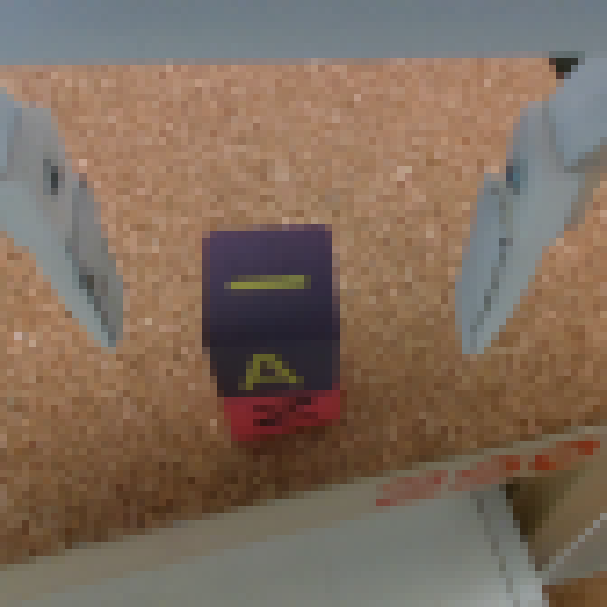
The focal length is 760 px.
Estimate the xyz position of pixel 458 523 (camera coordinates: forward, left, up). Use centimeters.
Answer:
(34.3, -6.6, -9.9)

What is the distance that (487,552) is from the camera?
337 mm

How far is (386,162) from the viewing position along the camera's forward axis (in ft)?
1.03

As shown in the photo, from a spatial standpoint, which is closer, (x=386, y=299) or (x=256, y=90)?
(x=386, y=299)

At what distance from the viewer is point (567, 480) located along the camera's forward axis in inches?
12.70

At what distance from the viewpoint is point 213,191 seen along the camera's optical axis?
308 millimetres

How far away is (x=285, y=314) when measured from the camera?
19.6cm

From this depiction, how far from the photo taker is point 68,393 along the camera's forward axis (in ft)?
0.86

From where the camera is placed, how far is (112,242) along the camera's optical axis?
0.29m

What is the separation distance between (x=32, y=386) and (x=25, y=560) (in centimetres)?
5.9

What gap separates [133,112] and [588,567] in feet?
1.33

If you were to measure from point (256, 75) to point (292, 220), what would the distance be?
83 millimetres

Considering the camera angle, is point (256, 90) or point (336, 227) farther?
point (256, 90)

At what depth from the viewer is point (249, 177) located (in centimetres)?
31.2

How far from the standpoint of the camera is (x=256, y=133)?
1.064ft

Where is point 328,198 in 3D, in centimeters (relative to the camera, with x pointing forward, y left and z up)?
(30.5, -0.7, 4.3)

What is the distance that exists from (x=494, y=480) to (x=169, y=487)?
0.385 feet

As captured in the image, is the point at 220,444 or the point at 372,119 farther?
the point at 372,119

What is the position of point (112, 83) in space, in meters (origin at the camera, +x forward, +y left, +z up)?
(0.341, 0.089, 0.099)

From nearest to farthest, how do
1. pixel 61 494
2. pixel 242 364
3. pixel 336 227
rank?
pixel 242 364 < pixel 61 494 < pixel 336 227

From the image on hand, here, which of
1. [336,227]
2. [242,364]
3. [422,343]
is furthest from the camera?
[336,227]

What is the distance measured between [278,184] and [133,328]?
0.08 metres

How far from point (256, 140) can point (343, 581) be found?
7.58 inches
